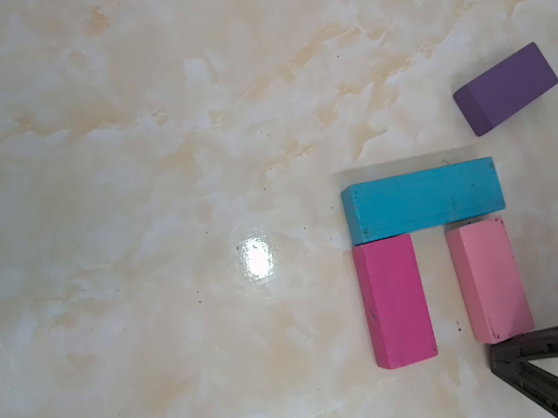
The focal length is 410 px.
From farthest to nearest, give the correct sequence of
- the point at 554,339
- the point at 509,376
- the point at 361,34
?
the point at 361,34 > the point at 509,376 > the point at 554,339

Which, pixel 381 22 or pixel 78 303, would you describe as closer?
pixel 78 303

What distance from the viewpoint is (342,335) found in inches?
8.27

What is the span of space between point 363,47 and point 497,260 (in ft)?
0.454

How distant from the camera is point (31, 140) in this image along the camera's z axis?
201 mm

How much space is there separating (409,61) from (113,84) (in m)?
0.170

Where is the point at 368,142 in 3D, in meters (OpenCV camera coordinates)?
(0.052, -0.036, 0.233)

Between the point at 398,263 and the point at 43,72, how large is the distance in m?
0.200

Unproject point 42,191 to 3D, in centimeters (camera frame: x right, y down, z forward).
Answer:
(-11.2, -0.8, 19.8)

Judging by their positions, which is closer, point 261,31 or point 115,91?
point 115,91

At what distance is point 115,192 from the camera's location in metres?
0.204

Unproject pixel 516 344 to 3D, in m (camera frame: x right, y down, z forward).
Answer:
(0.120, 0.064, 0.199)

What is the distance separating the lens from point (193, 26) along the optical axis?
227 mm

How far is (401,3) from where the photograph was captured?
0.255 meters

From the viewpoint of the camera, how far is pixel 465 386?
0.216 m

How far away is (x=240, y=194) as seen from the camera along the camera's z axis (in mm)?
214

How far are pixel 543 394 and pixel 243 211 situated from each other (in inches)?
6.74

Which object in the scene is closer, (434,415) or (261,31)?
(434,415)

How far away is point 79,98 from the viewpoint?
20.9cm

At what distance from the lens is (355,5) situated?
0.816ft

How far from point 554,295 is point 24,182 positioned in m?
0.295

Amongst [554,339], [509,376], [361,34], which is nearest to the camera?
[554,339]

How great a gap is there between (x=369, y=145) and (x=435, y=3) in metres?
0.105
